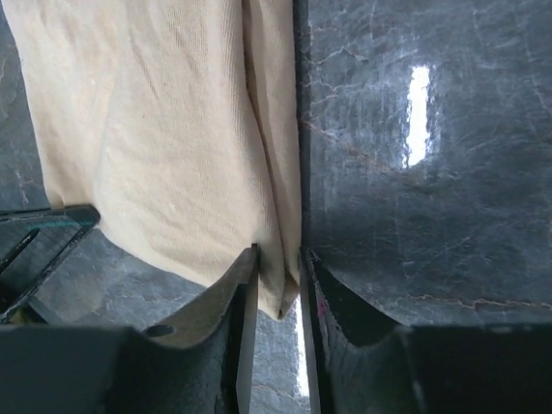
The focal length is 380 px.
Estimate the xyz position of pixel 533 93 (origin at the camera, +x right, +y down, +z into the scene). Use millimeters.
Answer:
(61, -27, 87)

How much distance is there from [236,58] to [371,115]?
4.9 cm

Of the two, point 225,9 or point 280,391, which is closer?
point 225,9

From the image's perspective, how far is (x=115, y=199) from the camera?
8.18 inches

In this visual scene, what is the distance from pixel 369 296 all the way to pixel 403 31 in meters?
0.089

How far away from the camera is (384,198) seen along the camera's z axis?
0.122m

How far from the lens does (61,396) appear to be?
0.030 m

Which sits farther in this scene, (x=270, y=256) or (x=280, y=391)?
(x=280, y=391)

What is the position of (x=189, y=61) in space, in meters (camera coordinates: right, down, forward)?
(-0.033, -0.055, 0.143)

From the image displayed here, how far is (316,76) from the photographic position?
0.406 ft

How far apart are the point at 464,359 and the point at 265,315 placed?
0.520 feet

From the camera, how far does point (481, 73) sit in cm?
9.3

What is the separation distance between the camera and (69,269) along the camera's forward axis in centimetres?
36.5

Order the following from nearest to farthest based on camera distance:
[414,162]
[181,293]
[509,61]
[509,61] < [414,162] < [181,293]

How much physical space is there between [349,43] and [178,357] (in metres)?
0.102

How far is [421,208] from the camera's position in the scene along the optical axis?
11.5 centimetres

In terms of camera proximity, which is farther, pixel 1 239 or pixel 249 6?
pixel 1 239

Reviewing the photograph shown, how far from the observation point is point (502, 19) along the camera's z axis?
8.7cm

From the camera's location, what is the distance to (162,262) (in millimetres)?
202

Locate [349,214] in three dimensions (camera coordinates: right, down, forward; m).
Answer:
(0.026, 0.003, 0.133)

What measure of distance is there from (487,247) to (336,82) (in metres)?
0.067

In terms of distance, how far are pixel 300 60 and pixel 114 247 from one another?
0.690 feet

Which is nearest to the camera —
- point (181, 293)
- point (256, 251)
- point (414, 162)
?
point (414, 162)
